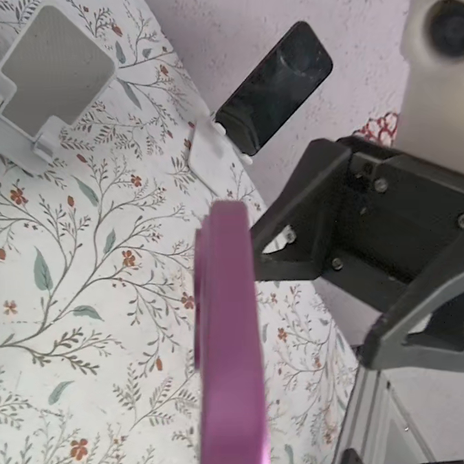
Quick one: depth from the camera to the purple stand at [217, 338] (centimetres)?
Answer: 6.4 centimeters.
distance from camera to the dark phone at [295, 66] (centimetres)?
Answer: 53.3 centimeters.
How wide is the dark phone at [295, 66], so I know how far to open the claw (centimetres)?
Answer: 6.8 centimeters.
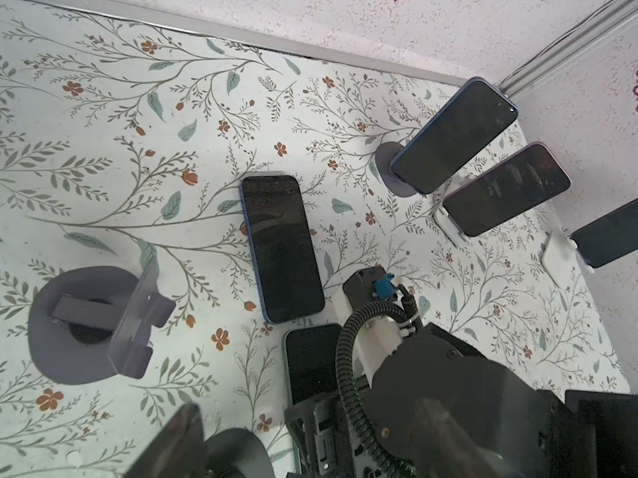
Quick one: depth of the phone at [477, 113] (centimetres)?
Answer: 40.9 centimeters.
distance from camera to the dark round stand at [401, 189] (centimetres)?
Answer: 52.5 centimeters.
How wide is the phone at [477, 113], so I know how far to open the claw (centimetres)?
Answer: 6.9 centimeters.
